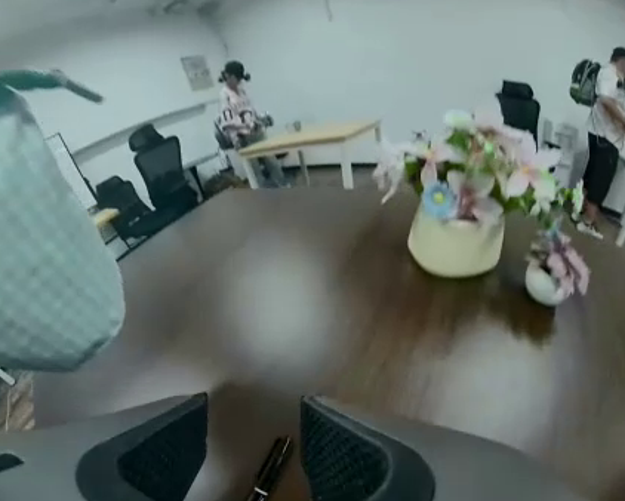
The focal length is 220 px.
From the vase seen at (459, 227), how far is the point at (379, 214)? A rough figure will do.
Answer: 21 centimeters
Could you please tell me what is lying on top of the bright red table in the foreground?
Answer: The table is actually dark brown; flowers in pots and a dark pen-like object are on it.
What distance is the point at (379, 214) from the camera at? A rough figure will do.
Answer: 45 centimeters
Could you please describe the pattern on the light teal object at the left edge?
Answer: It has a fine checkered pattern.
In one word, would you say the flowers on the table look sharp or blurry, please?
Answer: Blurry
